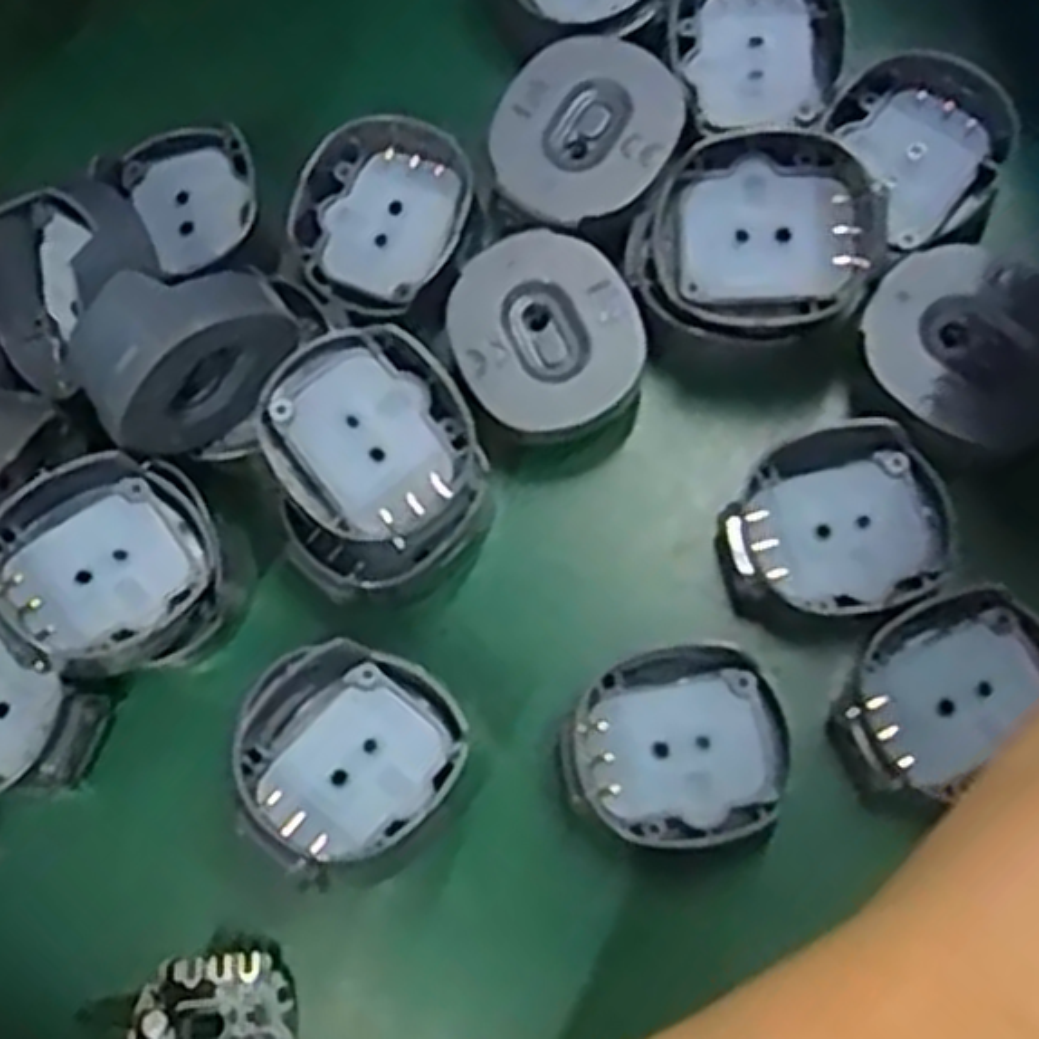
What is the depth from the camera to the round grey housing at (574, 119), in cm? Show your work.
Edge pixels: (488, 127), (684, 125)
True size across the view ~ 2.7 cm
Size in pixels = sqrt((684 - 488)**2 + (127 - 125)**2) = 196 px
Focal length ~ 1280 px
Depth = focal length * true size / size in pixels = 1280 * 2.7 / 196 = 17.6 cm
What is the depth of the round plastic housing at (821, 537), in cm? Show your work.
Edge pixels: (717, 524), (952, 524)
True size across the view ~ 3.0 cm
Size in pixels = 952 - 717 = 235 px
Depth = focal length * true size / size in pixels = 1280 * 3.0 / 235 = 16.3 cm
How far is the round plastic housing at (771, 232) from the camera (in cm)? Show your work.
Edge pixels: (625, 253), (887, 253)
True size across the view ~ 3.4 cm
Size in pixels = 887 - 625 = 262 px
Depth = focal length * true size / size in pixels = 1280 * 3.4 / 262 = 16.6 cm
